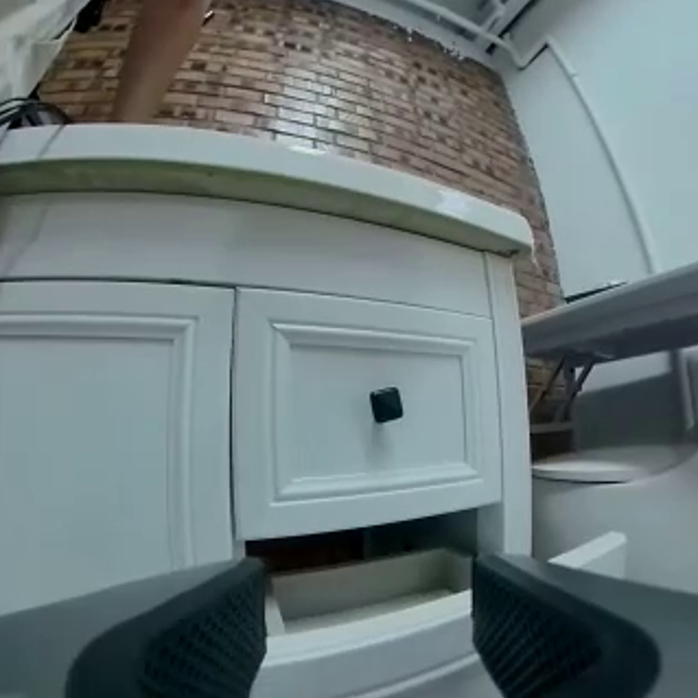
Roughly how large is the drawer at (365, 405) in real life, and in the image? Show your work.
Real span: about 20.8 cm
Endpoints: (364, 300), (368, 523)
Span in pixels = sqrt((368 - 364)^2 + (523 - 300)^2) = 223 px
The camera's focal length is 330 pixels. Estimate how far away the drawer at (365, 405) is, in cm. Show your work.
Depth = focal length * real span / span in pixels = 330 * 20.8 / 223 = 30.8 cm
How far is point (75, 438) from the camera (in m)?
0.211
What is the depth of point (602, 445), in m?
0.948
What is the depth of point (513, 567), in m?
0.074
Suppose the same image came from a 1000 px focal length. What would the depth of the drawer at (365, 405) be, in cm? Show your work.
Depth = focal length * real span / span in pixels = 1000 * 20.8 / 223 = 93.3 cm
